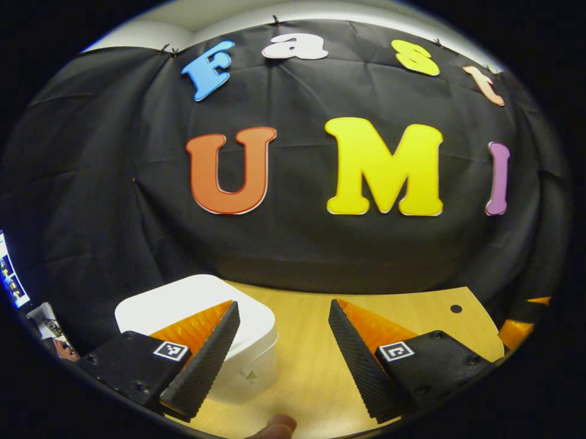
### Who's farther from the camera here, the bench seen at (389, 311) or the spot at (166, 335)?
bench seen at (389, 311)

### Who's farther from the camera here, the spot at (134, 243) or the spot at (403, 99)?
spot at (134, 243)

### Distance of the bench seen at (389, 311) relative to the spot at (166, 335) in mm? Just the number.
671

### depth from camera for the spot at (358, 264)
(in mm) Just the number.
540

### depth from camera for the spot at (448, 151)
(in mm) Just the number.
452

